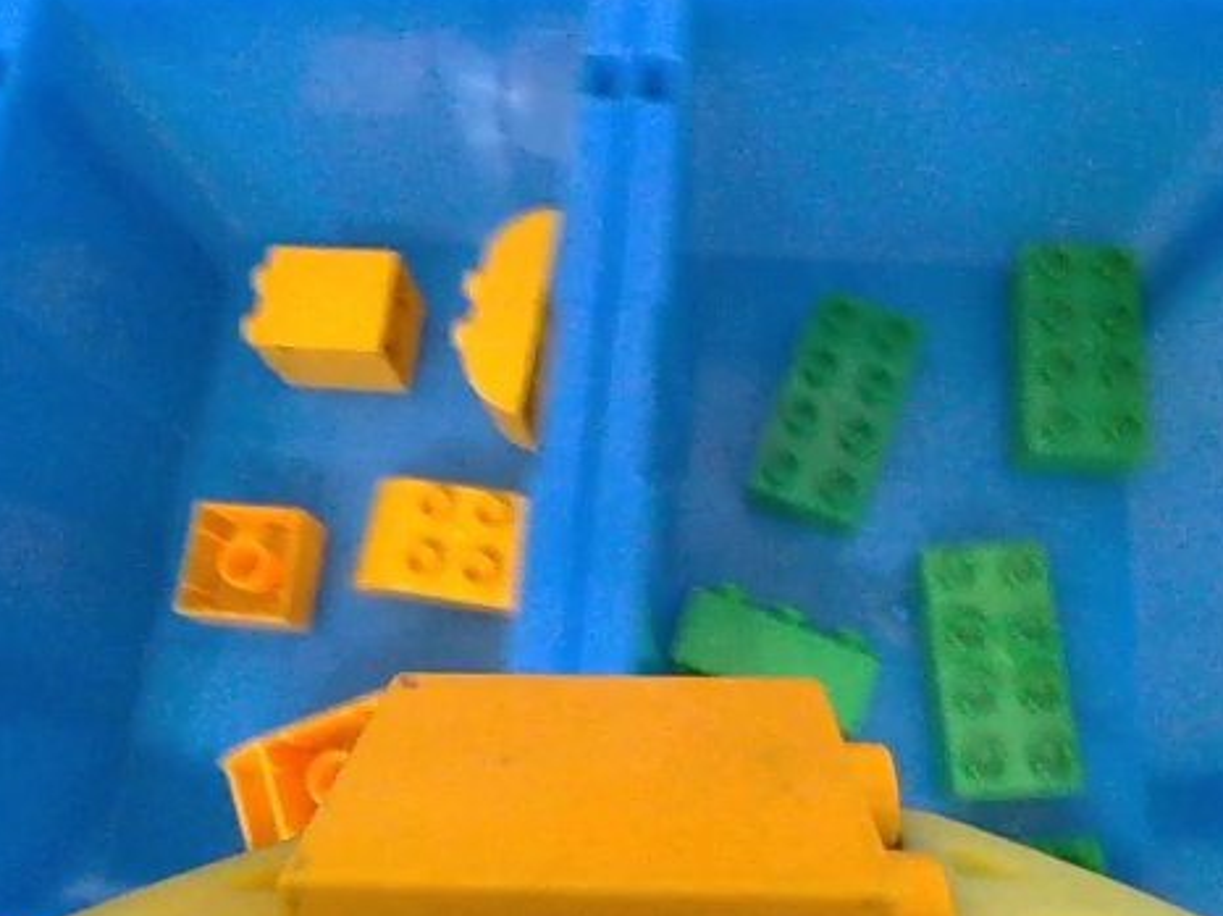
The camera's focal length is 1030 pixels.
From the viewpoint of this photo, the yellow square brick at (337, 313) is 294 millimetres away.
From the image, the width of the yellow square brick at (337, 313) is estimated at 49 millimetres.
